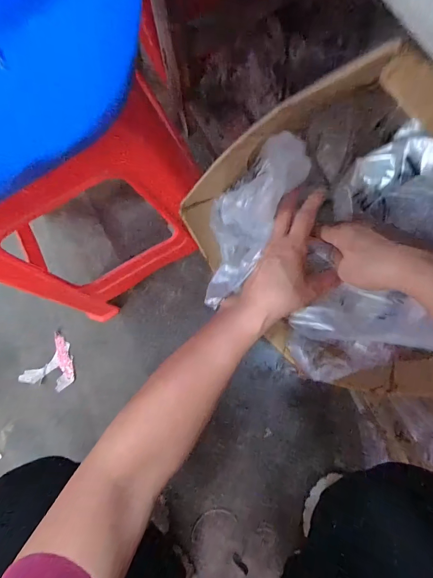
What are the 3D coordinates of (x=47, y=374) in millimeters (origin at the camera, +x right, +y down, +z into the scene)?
(-373, 189, 704)

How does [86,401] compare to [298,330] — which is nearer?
[298,330]

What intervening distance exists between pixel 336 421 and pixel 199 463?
0.29 meters

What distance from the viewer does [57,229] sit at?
0.73 meters

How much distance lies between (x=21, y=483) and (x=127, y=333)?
35.4 centimetres

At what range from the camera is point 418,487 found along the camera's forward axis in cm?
33.0

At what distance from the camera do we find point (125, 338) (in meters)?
0.69

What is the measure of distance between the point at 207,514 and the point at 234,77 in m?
0.84

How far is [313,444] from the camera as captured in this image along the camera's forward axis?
62.8cm

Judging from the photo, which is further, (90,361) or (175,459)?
(90,361)

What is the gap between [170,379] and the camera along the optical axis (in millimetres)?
298

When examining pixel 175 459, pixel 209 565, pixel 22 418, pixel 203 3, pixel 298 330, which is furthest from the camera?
pixel 22 418

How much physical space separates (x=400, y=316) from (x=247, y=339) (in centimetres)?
16.3

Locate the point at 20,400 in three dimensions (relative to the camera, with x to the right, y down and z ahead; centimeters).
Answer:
(-43.8, 24.9, 71.4)

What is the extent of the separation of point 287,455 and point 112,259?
21.66 inches

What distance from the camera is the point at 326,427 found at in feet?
2.07

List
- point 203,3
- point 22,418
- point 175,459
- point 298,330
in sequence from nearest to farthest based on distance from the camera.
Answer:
point 175,459
point 298,330
point 203,3
point 22,418

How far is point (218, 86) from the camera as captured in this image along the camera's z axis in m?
0.59

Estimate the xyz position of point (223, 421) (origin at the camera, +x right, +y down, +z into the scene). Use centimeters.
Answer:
(1.5, 27.7, 66.4)

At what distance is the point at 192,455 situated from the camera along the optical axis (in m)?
0.66

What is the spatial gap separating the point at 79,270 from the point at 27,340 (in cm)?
20.2

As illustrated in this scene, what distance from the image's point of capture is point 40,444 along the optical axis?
2.255ft
